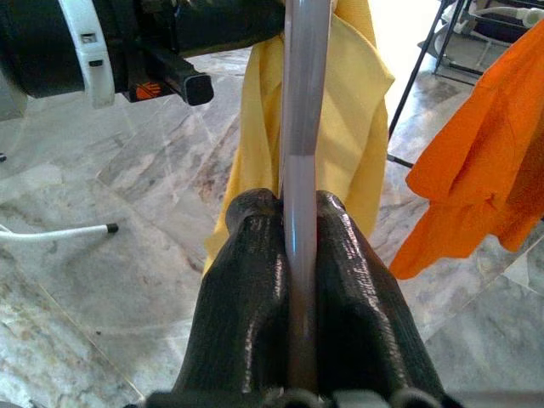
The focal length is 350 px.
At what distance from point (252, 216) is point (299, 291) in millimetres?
19

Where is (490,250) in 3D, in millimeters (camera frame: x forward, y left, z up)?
(970, -623, -142)

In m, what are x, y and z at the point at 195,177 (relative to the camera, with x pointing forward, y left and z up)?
(1.109, 0.246, 0.075)

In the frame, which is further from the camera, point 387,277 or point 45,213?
point 45,213

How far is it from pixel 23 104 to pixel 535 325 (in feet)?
3.560

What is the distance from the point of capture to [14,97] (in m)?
0.132

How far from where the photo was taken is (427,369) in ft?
0.189

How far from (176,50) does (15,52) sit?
6.1 cm

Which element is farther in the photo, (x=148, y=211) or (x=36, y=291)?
(x=148, y=211)

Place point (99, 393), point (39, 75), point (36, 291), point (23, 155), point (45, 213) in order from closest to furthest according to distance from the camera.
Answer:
point (39, 75), point (99, 393), point (36, 291), point (45, 213), point (23, 155)

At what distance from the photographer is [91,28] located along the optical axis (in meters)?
0.134

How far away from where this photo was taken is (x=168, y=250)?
0.938 meters

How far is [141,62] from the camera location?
15.5 cm

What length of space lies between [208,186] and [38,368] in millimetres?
618

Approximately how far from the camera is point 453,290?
893 millimetres

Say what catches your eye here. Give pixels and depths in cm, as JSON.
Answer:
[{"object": "bar", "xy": [303, 94], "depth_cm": 7.0}]

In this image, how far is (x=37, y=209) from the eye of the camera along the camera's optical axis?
101.1cm

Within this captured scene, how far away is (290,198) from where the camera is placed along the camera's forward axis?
0.071m
